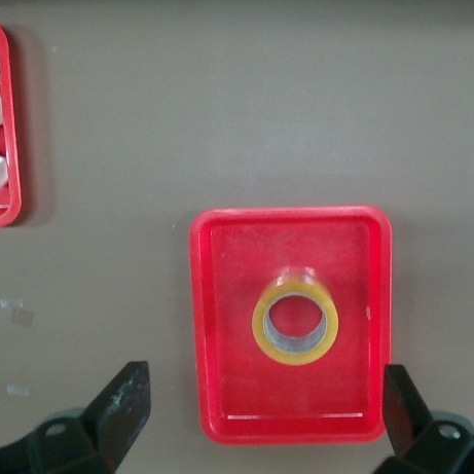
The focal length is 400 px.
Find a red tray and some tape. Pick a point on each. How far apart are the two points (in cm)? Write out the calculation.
Red tray: pixel (258, 399), depth ~ 57.8 cm
Tape: pixel (295, 351), depth ~ 52.6 cm
Gap across the image ~ 10.3 cm
Depth gap = 57.8 - 52.6 = 5.2 cm
Distance = sqrt(gap across the image**2 + depth gap**2) = sqrt(10.3**2 + 5.2**2) = 11.5 cm
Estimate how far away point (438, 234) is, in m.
0.548
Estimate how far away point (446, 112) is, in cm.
52.9
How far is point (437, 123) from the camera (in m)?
0.530
